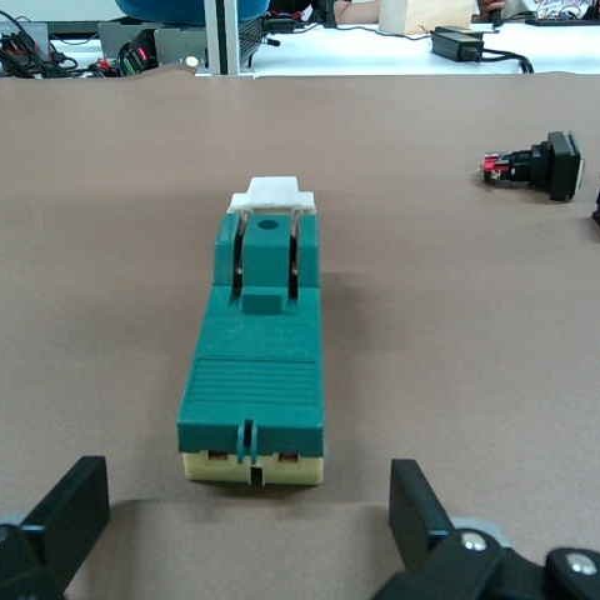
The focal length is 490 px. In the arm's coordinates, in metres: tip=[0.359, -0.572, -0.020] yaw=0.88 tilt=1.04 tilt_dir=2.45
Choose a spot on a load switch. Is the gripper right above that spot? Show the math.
Load switch: pixel (254, 344)
Spot straight below the gripper: (248, 488)
Gap right in the picture: about 0.002 m
Gap up in the picture: about 0.029 m
Picture right, in the arm's axes = (cos(yaw), sin(yaw)) = (cos(0.88), sin(0.88)) = (0.637, 0.771)
Picture up, in the arm's axes = (-sin(yaw), cos(yaw)) = (-0.771, 0.637)
Move = gap right * picture right + gap up * picture up = 0.002 * (0.637, 0.771) + 0.029 * (-0.771, 0.637) = (-0.021, 0.020) m
Target = tip + move = (0.359, -0.572) + (-0.021, 0.020) = (0.338, -0.552) m
Length of the move = sqrt((-0.021)^2 + 0.020^2) = 0.029 m
Lined up (within 0.02 m)? 0.029 >= 0.02, so no
